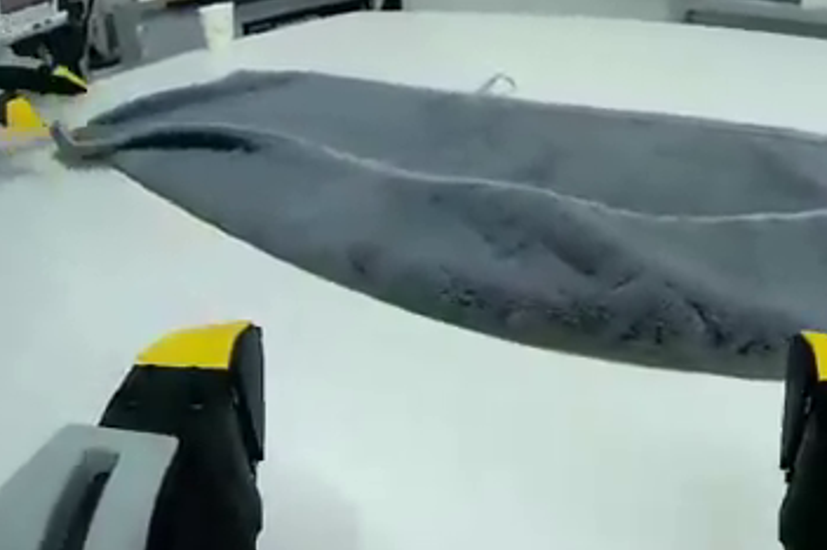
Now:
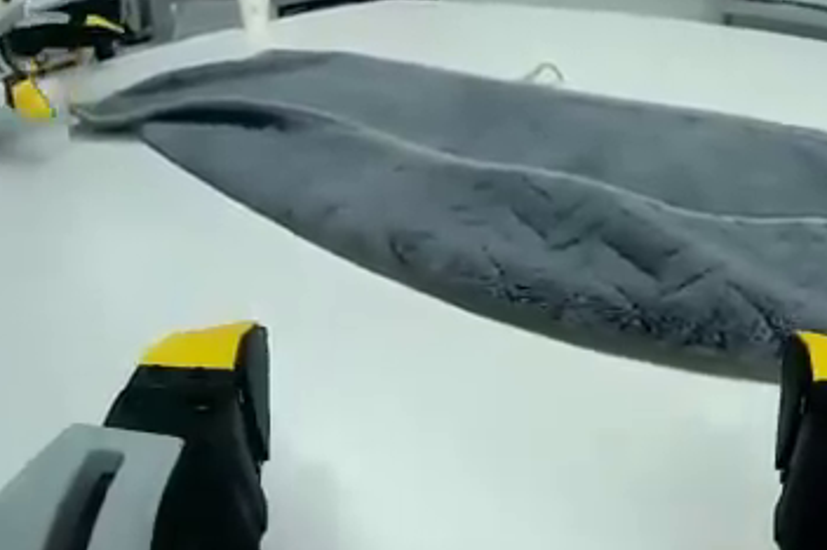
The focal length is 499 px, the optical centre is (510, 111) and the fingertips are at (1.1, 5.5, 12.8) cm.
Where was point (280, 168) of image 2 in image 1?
[250, 191]
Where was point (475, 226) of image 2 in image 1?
[430, 238]
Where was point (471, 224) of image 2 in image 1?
[425, 236]
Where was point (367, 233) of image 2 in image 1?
[332, 250]
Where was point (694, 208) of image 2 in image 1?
[636, 209]
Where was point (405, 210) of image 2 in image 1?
[367, 226]
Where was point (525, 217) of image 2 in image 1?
[475, 227]
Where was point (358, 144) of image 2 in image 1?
[322, 164]
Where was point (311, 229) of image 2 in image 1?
[281, 248]
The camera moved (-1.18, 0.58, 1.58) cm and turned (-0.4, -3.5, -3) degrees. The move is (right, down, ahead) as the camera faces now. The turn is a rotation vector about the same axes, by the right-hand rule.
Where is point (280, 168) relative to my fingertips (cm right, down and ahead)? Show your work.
Same point in image 1: (250, 191)
Lens distortion: too large to triangulate
Depth by eye ≈ 26.9 cm
Right of the camera ≈ -13.5 cm
Down from the camera ≈ 3.3 cm
From the fingertips = (right, down, depth) - fingertips = (-13.5, 3.3, 26.9) - (1.1, 5.5, 12.8) = (-14.6, -2.2, 14.1) cm
Is that point where the fingertips would close? no
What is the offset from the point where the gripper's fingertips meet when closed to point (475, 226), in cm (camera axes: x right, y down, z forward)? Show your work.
Same point in image 1: (430, 238)
Lens distortion: too large to triangulate
Depth by eye ≈ 21.4 cm
Right of the camera = (x - centre x) * depth / focal length = (475 - 510) * 21.4 / 499 = -1.5 cm
Down from the camera = (y - centre y) * depth / focal length = (226 - 111) * 21.4 / 499 = 4.9 cm
From the fingertips = (right, down, depth) - fingertips = (-1.5, 4.9, 21.4) - (1.1, 5.5, 12.8) = (-2.6, -0.6, 8.6) cm
Is that point where the fingertips would close? no
